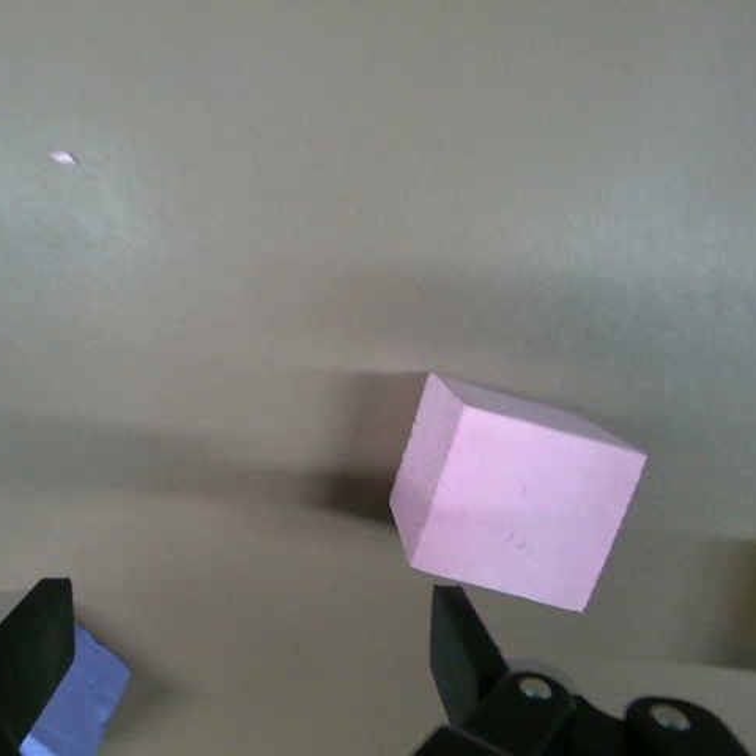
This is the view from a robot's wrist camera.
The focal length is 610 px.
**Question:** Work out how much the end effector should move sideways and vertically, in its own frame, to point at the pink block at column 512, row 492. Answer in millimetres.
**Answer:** Right: 83 mm / up: 23 mm.

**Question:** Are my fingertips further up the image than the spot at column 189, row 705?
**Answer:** Yes.

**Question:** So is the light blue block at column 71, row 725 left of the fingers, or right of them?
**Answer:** Left.

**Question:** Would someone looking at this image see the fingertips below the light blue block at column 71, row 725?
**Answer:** No.

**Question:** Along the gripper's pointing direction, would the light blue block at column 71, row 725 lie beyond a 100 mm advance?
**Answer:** No.

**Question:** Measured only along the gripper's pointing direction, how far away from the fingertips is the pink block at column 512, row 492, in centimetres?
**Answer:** About 3.9 cm.

